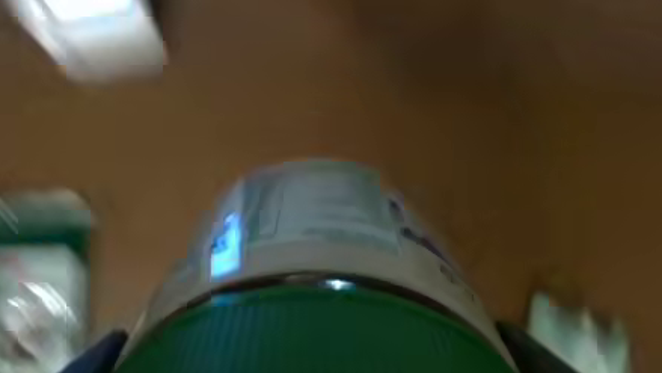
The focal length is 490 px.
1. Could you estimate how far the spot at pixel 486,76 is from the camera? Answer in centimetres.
44.5 cm.
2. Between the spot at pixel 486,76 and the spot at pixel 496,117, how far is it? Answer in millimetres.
38 mm.
